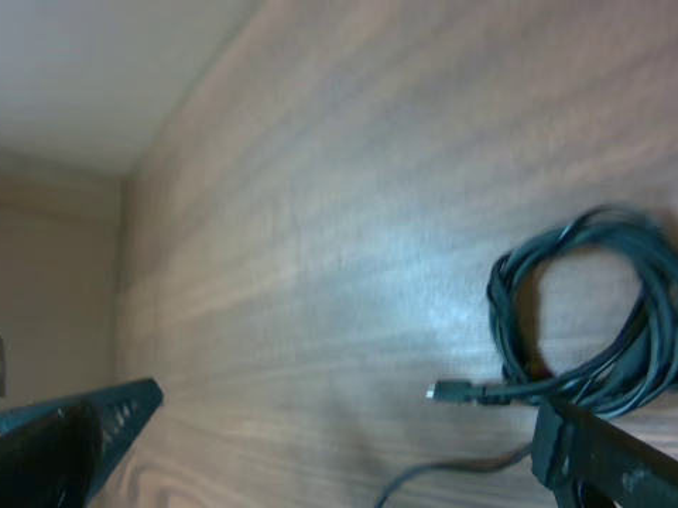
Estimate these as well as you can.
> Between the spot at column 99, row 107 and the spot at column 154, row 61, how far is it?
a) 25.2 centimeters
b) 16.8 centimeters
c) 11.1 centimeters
b
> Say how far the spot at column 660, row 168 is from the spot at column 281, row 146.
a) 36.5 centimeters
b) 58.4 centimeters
a
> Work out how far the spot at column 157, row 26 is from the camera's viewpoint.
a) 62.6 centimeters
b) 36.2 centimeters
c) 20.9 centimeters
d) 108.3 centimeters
a
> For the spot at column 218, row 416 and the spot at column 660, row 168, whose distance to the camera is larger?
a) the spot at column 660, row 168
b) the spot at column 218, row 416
b
